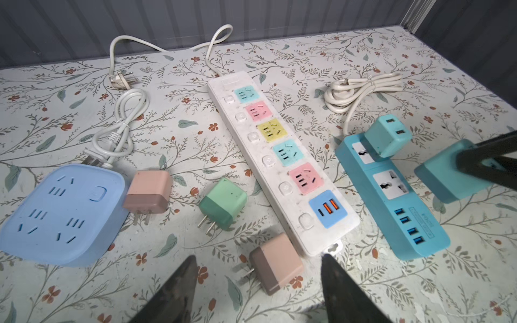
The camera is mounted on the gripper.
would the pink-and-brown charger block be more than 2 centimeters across Yes.
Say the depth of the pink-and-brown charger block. 18.5 centimeters.
